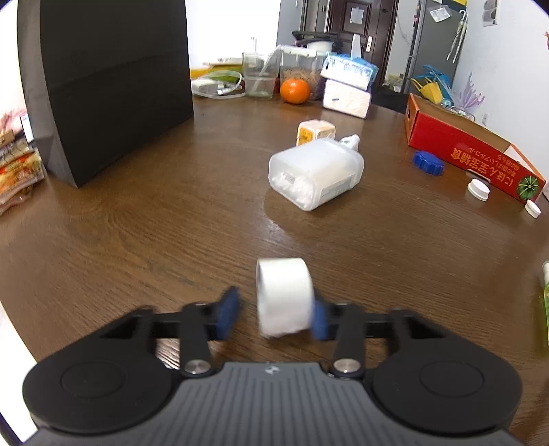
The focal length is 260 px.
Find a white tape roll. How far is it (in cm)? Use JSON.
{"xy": [283, 281], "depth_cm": 12.7}
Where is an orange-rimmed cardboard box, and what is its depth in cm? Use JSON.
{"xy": [462, 143], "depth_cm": 35.1}
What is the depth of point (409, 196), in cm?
28.6
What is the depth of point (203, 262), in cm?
19.3
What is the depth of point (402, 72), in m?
3.437
